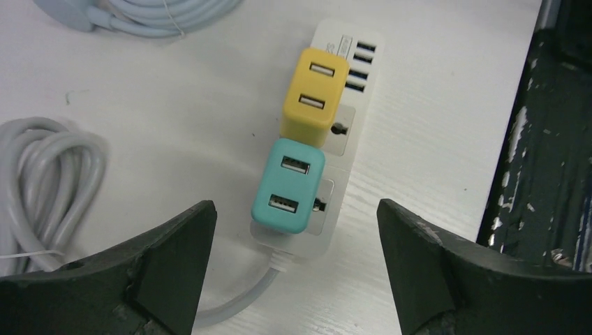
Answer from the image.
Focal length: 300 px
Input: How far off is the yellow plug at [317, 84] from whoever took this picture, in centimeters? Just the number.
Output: 14
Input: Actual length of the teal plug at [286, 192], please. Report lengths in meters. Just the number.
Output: 0.04
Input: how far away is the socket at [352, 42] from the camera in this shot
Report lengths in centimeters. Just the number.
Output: 20
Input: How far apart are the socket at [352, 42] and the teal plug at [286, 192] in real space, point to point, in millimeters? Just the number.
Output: 126
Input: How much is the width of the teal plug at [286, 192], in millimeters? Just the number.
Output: 24
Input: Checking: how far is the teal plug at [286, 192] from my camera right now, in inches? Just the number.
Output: 5
